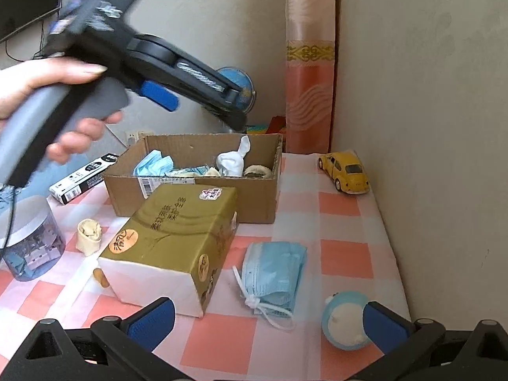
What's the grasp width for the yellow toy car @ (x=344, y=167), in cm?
Around 5.1 cm

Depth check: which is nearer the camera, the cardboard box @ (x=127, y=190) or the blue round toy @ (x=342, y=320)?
The blue round toy

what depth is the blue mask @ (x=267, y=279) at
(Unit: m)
Around 0.243 m

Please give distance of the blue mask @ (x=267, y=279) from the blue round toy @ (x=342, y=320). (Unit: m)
Around 0.073 m

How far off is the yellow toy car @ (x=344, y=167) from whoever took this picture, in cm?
Around 41.2 cm

